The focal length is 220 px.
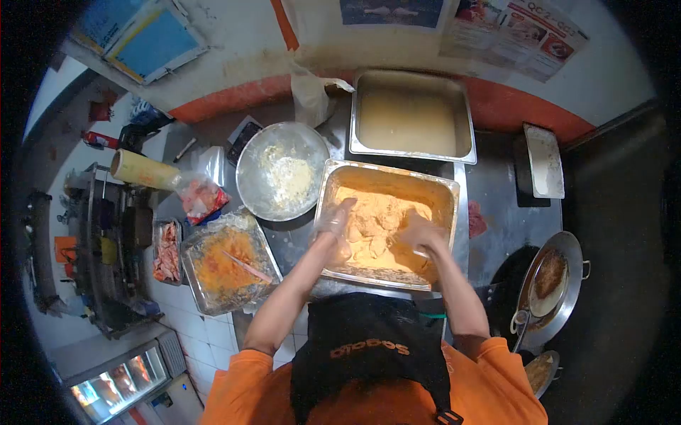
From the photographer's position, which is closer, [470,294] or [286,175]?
[470,294]

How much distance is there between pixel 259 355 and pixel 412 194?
539 mm

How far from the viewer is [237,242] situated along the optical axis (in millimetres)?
622

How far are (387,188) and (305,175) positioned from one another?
240 millimetres

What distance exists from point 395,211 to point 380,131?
23.5 cm

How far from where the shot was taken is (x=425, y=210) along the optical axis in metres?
0.605

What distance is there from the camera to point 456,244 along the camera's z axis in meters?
0.585

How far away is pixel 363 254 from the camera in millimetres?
577

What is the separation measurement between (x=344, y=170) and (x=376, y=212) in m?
0.138

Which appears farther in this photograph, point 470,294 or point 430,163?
point 430,163

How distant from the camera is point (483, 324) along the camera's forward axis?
31.4 cm

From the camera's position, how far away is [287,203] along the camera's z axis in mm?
614

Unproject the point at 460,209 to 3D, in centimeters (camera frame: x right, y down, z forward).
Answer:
(34.8, -1.4, 60.4)

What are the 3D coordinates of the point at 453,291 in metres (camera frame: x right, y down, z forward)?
(0.208, 0.153, 0.369)

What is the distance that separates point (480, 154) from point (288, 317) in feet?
3.092

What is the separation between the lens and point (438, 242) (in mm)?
417

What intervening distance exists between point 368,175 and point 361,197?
0.064 metres

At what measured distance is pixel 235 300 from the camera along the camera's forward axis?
23.57 inches

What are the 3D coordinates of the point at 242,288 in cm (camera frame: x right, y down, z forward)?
(-33.5, 24.0, 61.1)

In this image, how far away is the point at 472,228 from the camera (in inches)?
30.63
